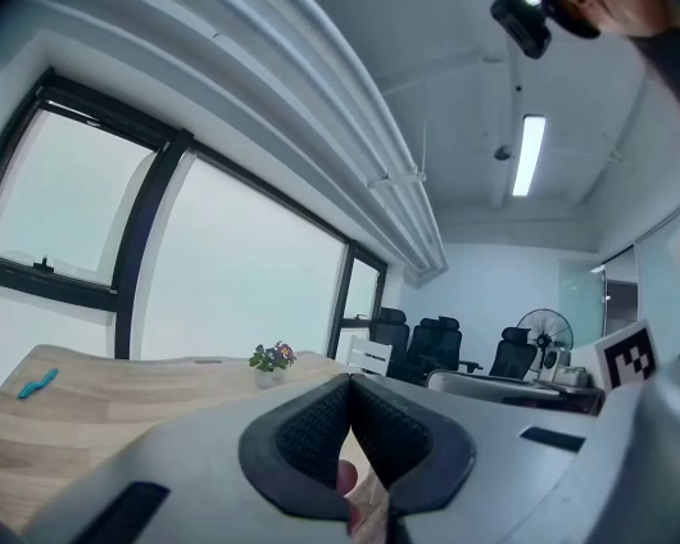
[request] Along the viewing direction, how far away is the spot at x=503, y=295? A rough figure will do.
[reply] It's roughly 98 in from the lens.
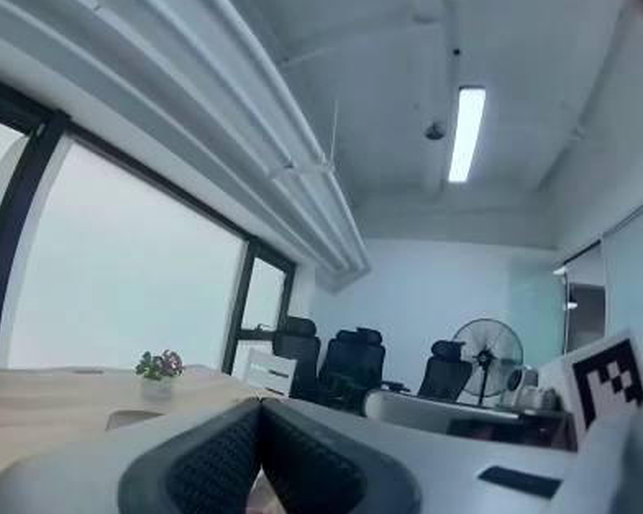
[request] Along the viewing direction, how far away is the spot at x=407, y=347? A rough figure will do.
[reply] It's roughly 126 in from the lens.
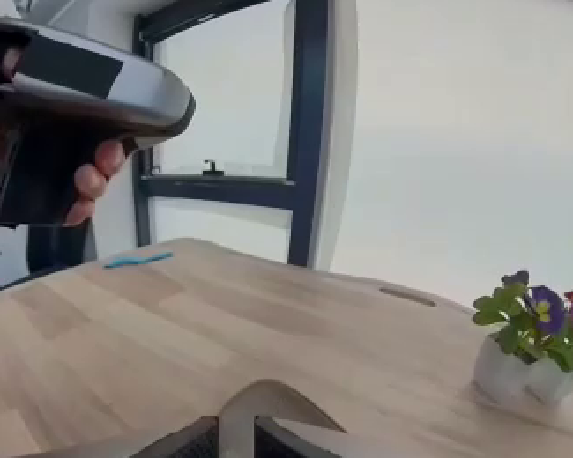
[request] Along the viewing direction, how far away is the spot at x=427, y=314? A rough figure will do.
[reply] It's roughly 19 in from the lens.
